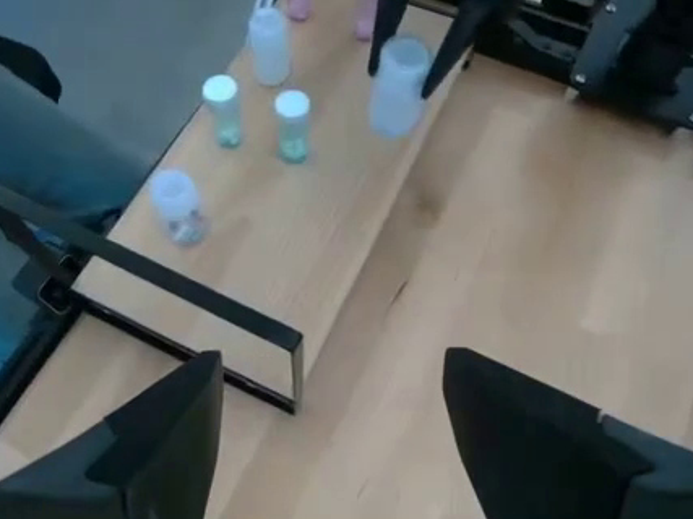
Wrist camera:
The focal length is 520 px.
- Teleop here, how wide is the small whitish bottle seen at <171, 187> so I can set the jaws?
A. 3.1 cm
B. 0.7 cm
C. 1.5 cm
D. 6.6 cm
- A
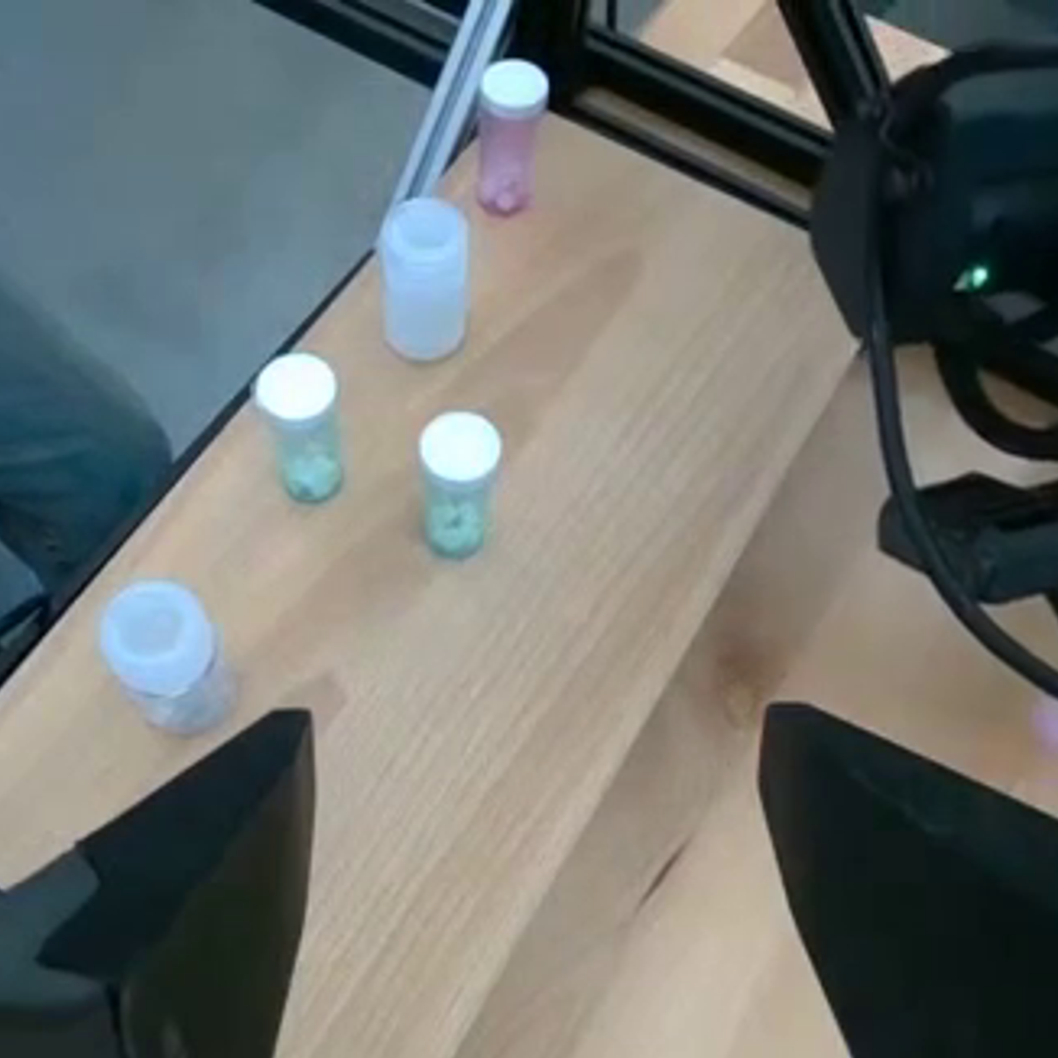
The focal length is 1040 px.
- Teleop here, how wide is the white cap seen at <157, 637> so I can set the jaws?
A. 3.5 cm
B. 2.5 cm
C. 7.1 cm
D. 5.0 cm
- A
